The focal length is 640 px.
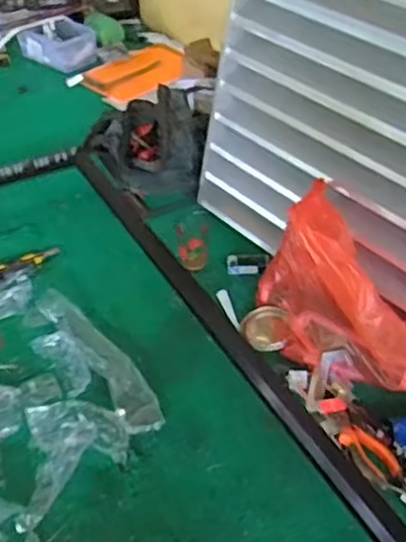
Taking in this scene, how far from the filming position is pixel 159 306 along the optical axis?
120.9cm

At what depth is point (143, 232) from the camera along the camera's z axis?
1.19m

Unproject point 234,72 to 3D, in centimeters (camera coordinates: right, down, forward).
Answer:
(6.5, -39.8, 128.5)

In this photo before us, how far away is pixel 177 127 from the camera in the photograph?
1445 millimetres

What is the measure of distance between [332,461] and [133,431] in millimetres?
358

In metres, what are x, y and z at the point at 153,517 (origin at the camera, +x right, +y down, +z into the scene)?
(-0.065, 0.339, 0.904)

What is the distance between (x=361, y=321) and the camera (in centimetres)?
94.6

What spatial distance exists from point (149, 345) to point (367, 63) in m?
0.62

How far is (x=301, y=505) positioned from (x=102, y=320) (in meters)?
0.53

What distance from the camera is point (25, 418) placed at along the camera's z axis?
1015 millimetres

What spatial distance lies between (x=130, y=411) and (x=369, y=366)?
0.39m

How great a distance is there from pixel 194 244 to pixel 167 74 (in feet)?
3.36

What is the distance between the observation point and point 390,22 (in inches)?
40.06

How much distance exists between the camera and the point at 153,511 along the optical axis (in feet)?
2.99

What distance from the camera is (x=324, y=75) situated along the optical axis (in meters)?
1.14

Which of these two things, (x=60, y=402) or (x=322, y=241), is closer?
(x=322, y=241)

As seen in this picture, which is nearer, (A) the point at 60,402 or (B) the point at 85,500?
(B) the point at 85,500

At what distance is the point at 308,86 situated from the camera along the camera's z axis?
1.17m

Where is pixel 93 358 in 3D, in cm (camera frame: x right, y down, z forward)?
(-17.6, 14.4, 108.6)

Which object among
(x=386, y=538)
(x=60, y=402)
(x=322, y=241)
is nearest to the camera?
(x=386, y=538)

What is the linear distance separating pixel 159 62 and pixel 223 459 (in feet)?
4.92

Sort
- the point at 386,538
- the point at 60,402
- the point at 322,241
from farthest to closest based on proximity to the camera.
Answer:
the point at 60,402, the point at 322,241, the point at 386,538
